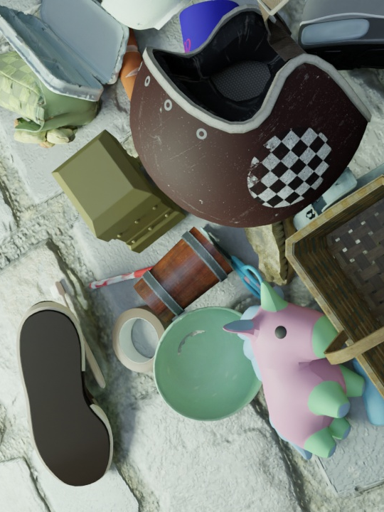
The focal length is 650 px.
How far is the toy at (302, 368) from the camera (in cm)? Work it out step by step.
Edge pixels: (261, 282), (347, 435)
Physical span across the view ≈ 21.7 cm
Span in the image = sqrt((347 - 261)^2 + (435 - 282)^2) = 176 px
Distance = focal length * physical span / span in the image = 650 * 21.7 / 176 = 80.1 cm
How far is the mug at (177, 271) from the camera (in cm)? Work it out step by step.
Edge pixels: (146, 309), (219, 245)
Physical span across the view ≈ 13.0 cm
Span in the image = sqrt((219 - 146)^2 + (309 - 245)^2) = 97 px
Distance = focal length * physical span / span in the image = 650 * 13.0 / 97 = 87.1 cm
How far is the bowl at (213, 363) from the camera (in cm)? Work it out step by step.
Edge pixels: (207, 307), (207, 420)
Physical span across the view ≈ 15.1 cm
Span in the image = 420 - 307 = 113 px
Distance = focal length * physical span / span in the image = 650 * 15.1 / 113 = 86.9 cm
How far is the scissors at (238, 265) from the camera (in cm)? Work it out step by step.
Edge pixels: (207, 225), (260, 297)
Physical span across the view ≈ 12.1 cm
Span in the image = sqrt((260 - 207)^2 + (297 - 225)^2) = 89 px
Distance = focal length * physical span / span in the image = 650 * 12.1 / 89 = 88.4 cm
